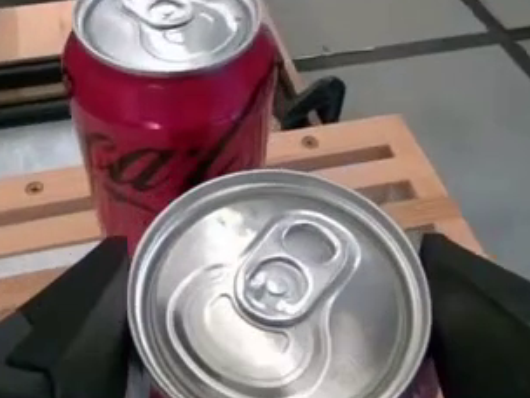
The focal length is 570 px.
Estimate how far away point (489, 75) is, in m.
1.688
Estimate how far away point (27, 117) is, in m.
0.536
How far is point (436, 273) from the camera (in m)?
0.096
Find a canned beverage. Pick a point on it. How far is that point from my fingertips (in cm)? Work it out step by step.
Where the fingertips would meet: pixel (278, 274), depth ≈ 10.9 cm
Canned beverage: pixel (285, 381), depth ≈ 9.1 cm
Forward = object depth - fingertip depth = 9.1 - 10.9 = -1.8 cm
Right of the fingertips ≈ -0.1 cm
Down from the fingertips ≈ 1.4 cm
Distance = √(forward² + right² + down²) = √((-1.8)² + (-0.1)² + 1.4²) = 2.3 cm
